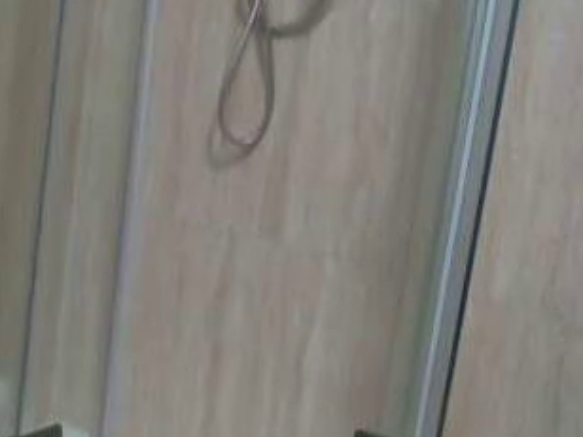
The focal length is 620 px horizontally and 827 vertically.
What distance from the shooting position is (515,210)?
4.112 feet

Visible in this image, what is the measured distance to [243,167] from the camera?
128.0cm

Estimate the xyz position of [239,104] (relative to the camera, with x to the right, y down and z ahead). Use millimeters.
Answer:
(-111, -176, 1282)

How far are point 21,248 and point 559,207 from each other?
101.1 centimetres

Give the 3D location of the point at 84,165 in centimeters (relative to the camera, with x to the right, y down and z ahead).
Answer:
(-45.1, -8.8, 129.3)

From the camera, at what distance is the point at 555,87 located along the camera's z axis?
4.113 feet

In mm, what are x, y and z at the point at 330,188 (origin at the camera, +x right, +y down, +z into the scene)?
(72, -45, 1269)

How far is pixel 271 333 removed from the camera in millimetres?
1270

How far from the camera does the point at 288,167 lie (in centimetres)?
127.5

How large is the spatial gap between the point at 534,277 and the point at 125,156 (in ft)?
2.700

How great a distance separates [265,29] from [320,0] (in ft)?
0.380

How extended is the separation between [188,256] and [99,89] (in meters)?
0.335

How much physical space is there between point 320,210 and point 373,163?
123 mm

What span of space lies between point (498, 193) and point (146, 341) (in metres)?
0.726

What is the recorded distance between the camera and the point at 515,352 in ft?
4.098

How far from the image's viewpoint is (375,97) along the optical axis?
49.91 inches

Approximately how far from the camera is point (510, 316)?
1.251 metres

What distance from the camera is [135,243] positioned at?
50.78 inches
